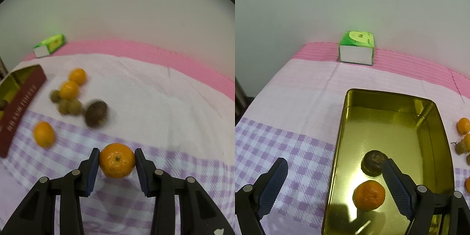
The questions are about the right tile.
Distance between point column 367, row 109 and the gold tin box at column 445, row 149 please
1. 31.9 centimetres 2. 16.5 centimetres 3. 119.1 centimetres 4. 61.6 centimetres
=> 2. 16.5 centimetres
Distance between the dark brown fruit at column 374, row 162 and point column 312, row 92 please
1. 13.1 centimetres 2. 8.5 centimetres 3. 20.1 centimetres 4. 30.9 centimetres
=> 3. 20.1 centimetres
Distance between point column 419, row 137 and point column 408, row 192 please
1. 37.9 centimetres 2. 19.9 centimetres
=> 2. 19.9 centimetres
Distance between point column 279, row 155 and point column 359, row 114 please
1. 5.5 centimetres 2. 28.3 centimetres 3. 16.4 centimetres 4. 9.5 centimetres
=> 3. 16.4 centimetres
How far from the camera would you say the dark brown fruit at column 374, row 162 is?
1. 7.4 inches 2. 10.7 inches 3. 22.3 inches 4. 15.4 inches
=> 1. 7.4 inches
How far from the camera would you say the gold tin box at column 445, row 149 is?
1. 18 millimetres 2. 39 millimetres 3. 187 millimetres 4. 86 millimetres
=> 3. 187 millimetres
